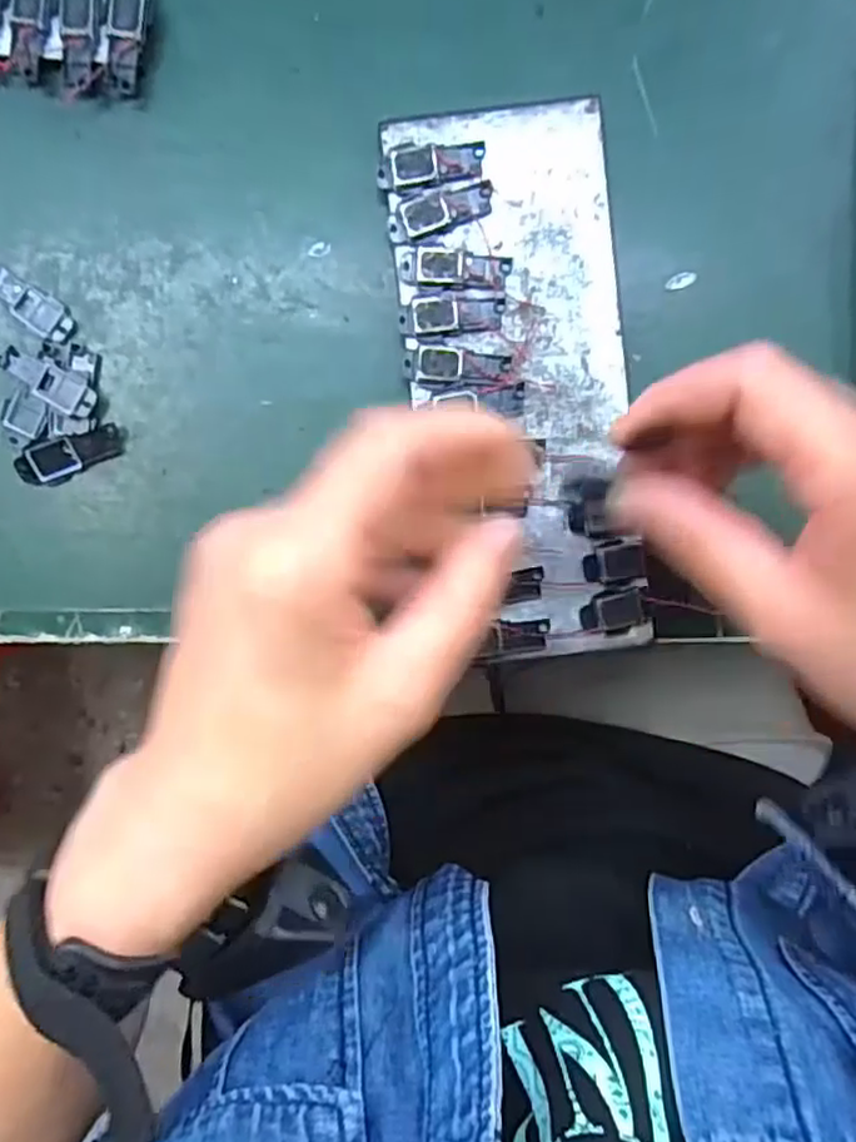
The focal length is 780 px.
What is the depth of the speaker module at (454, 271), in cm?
28.9
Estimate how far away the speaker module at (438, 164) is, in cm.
28.6
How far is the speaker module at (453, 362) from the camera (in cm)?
29.2
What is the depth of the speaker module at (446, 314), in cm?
29.0
